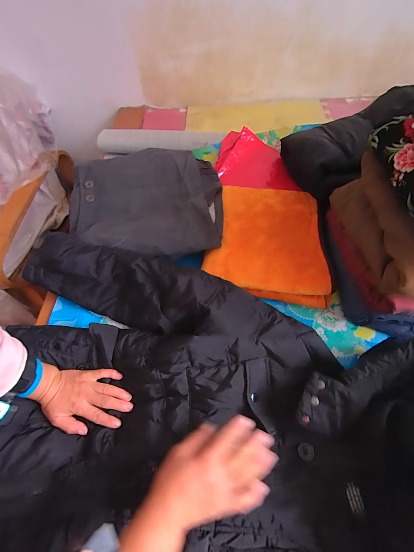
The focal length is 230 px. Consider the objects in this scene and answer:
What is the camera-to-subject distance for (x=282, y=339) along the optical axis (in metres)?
0.423

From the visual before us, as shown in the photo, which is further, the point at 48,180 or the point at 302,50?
the point at 48,180

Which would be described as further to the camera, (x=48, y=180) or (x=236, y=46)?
(x=48, y=180)

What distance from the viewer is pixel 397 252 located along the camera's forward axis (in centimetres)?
36.0

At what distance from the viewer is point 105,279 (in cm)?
52.0

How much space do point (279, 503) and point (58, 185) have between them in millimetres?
1454

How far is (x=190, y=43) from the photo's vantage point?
2.832ft

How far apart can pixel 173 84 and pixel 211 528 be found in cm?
134.8

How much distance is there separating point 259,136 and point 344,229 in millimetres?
469

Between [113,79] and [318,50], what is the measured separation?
2.528 ft

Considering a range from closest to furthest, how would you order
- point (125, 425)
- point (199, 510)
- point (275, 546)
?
point (199, 510) < point (275, 546) < point (125, 425)

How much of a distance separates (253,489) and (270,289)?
0.342m

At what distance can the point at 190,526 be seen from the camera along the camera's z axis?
27.7 cm

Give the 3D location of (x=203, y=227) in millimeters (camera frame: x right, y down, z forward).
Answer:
(-8, -112, 546)

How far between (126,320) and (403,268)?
1.690 feet

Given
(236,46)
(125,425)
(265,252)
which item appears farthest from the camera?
(236,46)

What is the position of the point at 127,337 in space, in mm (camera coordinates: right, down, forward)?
(-165, 126, 483)

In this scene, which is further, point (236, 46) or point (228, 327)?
point (236, 46)

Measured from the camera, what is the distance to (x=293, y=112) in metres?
0.951

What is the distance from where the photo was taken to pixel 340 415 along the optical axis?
0.355m

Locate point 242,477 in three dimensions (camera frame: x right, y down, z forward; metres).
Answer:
(0.046, 0.265, 0.308)

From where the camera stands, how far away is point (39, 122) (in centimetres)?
99.0

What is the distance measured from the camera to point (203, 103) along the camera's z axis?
3.632ft
